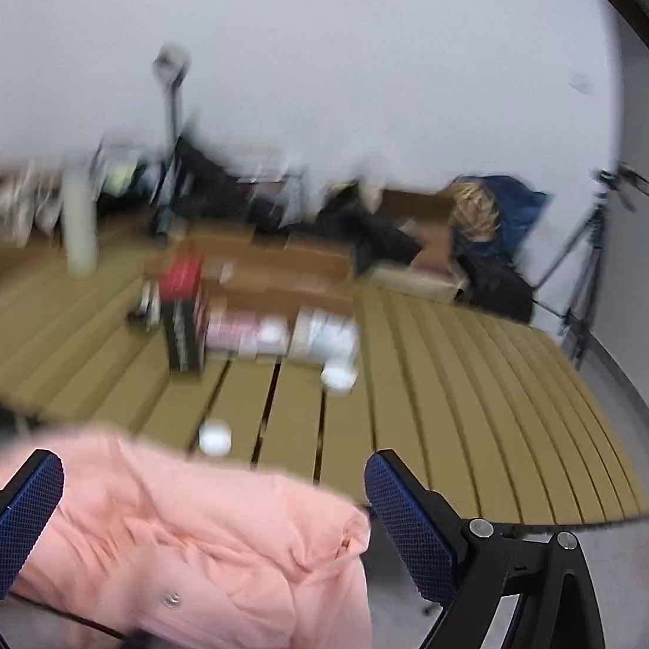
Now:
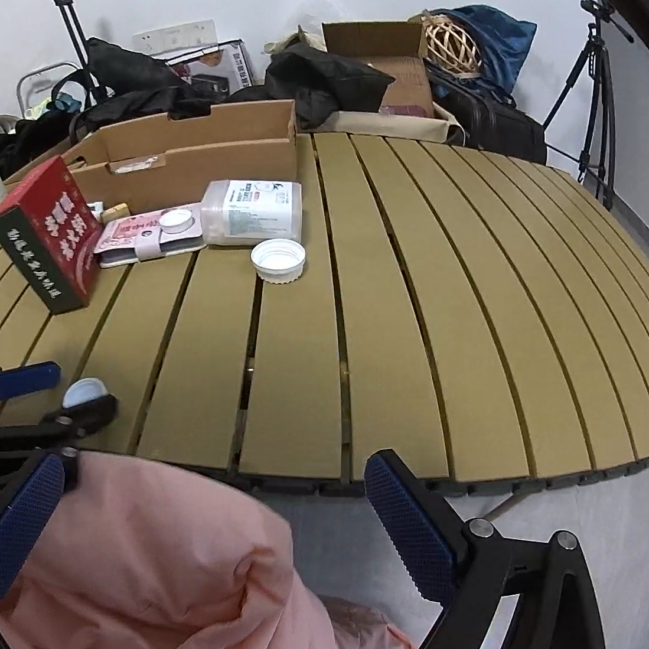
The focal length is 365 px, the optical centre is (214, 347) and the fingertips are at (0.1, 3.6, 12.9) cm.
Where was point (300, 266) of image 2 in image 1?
[350, 387]
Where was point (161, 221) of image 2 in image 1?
[259, 336]
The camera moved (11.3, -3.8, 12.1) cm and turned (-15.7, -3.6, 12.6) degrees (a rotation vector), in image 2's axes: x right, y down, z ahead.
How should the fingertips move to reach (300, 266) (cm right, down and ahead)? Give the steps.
Match in image 1: (350, 387)
Lens distortion: too large to triangulate
Depth by eye ≈ 26.2 cm
Right of the camera ≈ 6.4 cm
Down from the camera ≈ -6.1 cm
From the fingertips = (right, down, depth) - fingertips = (6.4, -6.1, 26.2) - (0.1, 3.6, 12.9) = (6.3, -9.7, 13.3) cm
Is that point where the fingertips would close? no
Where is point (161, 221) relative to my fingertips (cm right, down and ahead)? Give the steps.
Match in image 1: (259, 336)
Lens distortion: small
With the camera's turn undone = (259, 336) rotated by (15.7, 3.6, -12.6) degrees = (270, 220)
Shift in x = 270 - 161 = 109 px
Pixels from centre = 270 - 214 = 56 px
Depth = (focal length × move right - pixels from centre × move ahead) / shift = (365 × 11.3 - 56 × 12.1) / 109 = (4124.5 - 677.6) / 109 = 3446.9 / 109 = 31.6 cm
Right of the camera ≈ -4.9 cm
Down from the camera ≈ -11.5 cm
From the fingertips = (right, down, depth) - fingertips = (-4.9, -11.5, 31.6) - (0.1, 3.6, 12.9) = (-5.0, -15.1, 18.7) cm
Is that point where the fingertips would close? no
